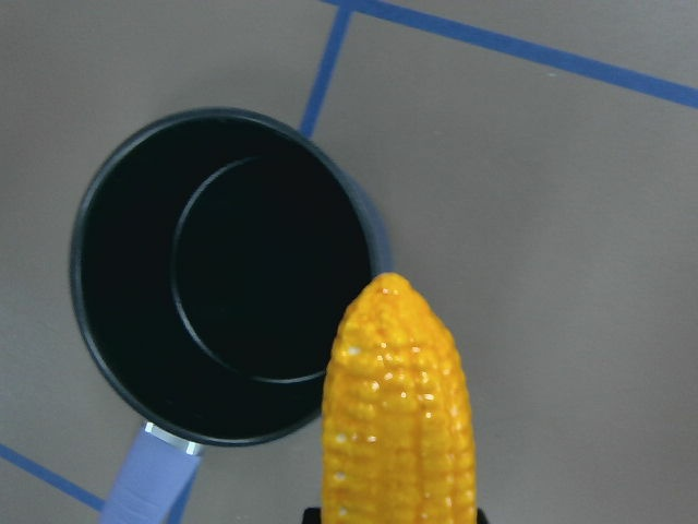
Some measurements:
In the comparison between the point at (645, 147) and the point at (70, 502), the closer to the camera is the point at (645, 147).
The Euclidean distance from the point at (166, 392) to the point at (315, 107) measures 20 cm.
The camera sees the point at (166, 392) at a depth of 29 cm.
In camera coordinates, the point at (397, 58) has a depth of 31 cm.
